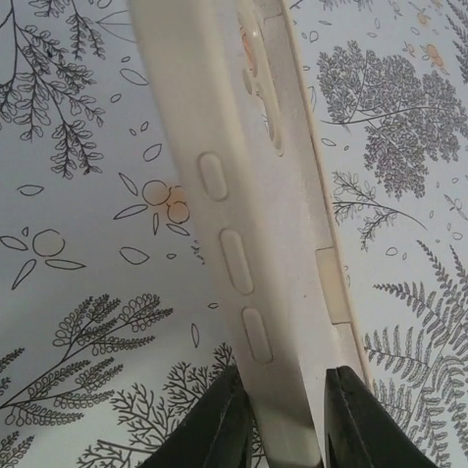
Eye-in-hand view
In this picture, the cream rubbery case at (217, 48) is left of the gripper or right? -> Left.
